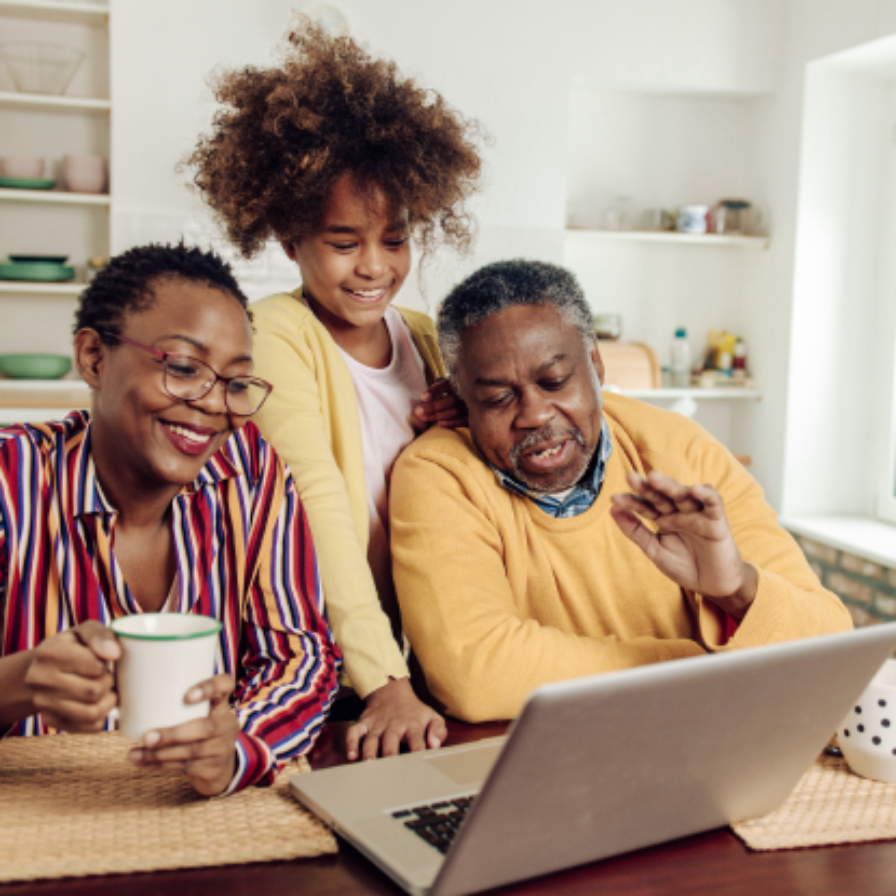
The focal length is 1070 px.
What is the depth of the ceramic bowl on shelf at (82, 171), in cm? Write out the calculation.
Opposite edges: (63, 173), (106, 173)
Actual size ≈ 15.6 cm
Size in the image = 106 − 63 = 43 px
Distance = focal length × actual size ÷ size in the image = 1070 × 15.6 ÷ 43 = 388.2 cm
